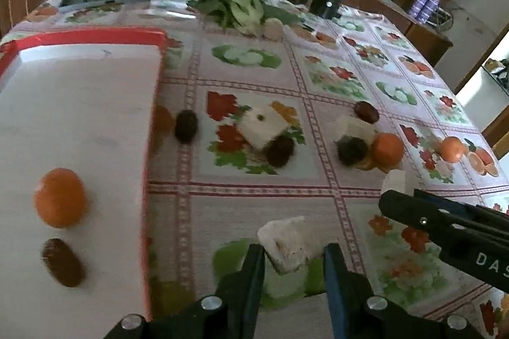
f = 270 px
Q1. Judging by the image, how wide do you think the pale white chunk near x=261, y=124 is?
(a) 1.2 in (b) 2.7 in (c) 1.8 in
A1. a

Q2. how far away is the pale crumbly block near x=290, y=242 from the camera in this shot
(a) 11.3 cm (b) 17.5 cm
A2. a

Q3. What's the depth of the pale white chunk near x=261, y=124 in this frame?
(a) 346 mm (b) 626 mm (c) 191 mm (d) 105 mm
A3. c

